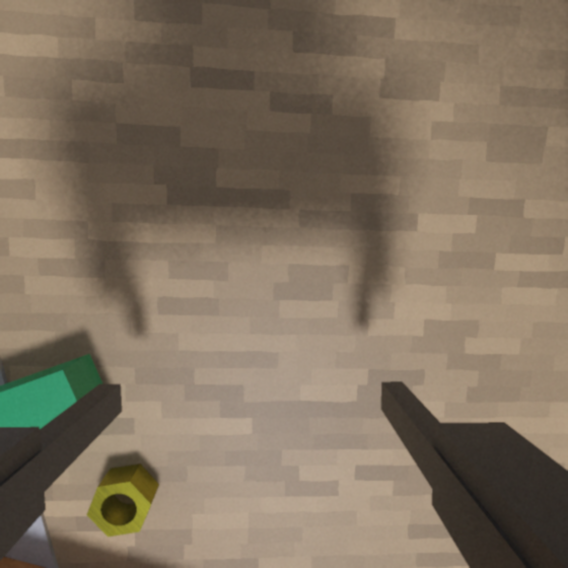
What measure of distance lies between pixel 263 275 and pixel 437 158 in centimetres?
10.0

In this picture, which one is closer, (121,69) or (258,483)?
(121,69)

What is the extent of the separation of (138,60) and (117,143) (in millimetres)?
37

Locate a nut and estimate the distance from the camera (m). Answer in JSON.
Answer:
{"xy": [117, 510], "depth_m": 0.164}

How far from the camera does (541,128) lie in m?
0.161

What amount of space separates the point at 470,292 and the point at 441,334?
2.5 cm

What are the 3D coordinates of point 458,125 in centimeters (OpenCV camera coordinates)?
(8.3, -7.5, 15.9)

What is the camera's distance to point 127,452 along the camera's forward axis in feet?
0.549

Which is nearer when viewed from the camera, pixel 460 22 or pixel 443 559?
pixel 460 22

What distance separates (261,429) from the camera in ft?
0.558

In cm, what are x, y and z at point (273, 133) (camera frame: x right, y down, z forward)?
(-0.5, -6.9, 15.4)

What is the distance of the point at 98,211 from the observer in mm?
154

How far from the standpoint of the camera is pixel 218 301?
0.530ft

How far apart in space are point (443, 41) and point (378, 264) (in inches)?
4.15

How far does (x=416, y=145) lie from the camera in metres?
0.159

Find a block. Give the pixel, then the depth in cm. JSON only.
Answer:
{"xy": [47, 393], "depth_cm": 13.8}

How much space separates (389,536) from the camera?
0.181 metres

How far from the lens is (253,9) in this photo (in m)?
0.148

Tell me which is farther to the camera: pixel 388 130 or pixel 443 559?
pixel 443 559
